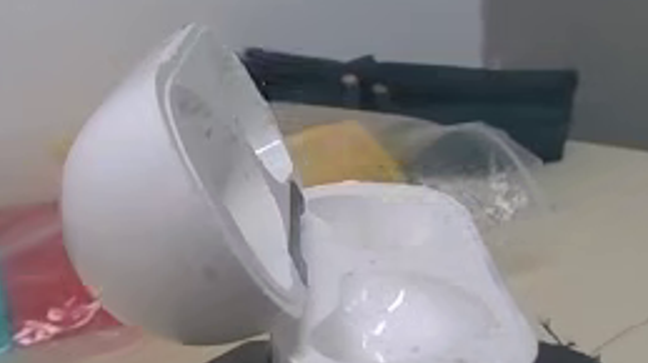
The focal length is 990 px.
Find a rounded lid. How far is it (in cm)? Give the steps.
Pixel: (183, 199)
Edge pixels: (127, 76), (233, 341)
Span in the image = sqrt((233 - 127)^2 + (341 - 76)^2) = 285 px
Real span: about 2.2 cm
Depth = focal length * real span / span in the image = 990 * 2.2 / 285 = 7.6 cm
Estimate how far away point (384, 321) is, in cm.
7.4
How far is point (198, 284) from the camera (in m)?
0.07
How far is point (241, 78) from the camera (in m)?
0.09
